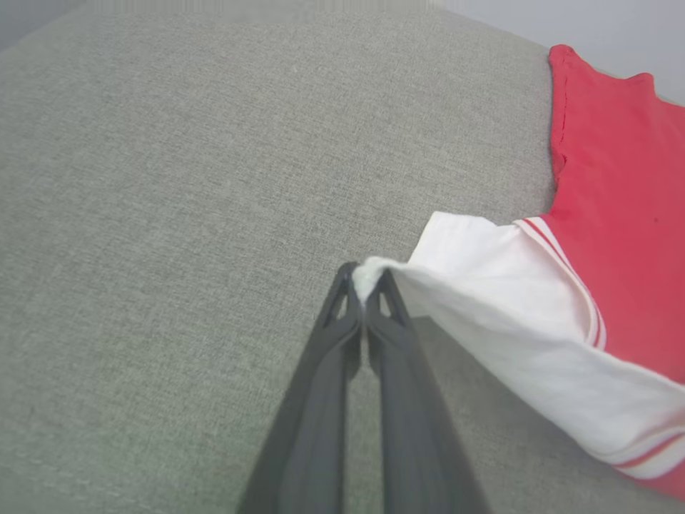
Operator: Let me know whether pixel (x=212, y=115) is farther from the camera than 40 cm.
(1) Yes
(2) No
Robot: (2)
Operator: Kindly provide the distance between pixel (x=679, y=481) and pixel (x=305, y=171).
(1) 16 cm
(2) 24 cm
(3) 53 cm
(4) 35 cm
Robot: (2)
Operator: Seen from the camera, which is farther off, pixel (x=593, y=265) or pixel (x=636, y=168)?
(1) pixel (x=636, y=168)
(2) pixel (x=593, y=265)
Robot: (1)
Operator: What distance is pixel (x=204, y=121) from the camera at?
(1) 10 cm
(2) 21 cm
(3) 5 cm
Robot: (2)
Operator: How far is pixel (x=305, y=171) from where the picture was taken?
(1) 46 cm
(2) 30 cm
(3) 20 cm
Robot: (3)
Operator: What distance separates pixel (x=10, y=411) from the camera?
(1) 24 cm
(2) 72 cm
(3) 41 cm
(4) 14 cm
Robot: (4)
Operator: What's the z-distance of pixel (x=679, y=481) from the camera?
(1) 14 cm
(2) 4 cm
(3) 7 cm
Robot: (1)
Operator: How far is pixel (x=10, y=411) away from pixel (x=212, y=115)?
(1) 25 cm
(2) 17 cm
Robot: (2)
